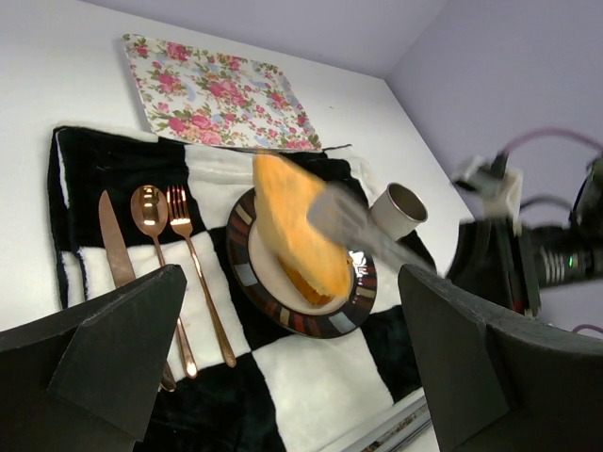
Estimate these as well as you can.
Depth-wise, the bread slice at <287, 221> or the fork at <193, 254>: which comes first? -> the bread slice
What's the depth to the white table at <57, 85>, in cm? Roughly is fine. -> about 44 centimeters
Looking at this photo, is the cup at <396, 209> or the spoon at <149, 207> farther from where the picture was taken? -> the cup
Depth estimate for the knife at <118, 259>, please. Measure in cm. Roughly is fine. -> about 36 centimeters
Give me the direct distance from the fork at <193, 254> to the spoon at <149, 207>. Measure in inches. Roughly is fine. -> about 3 inches
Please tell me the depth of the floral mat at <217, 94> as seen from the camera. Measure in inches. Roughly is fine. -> about 23 inches
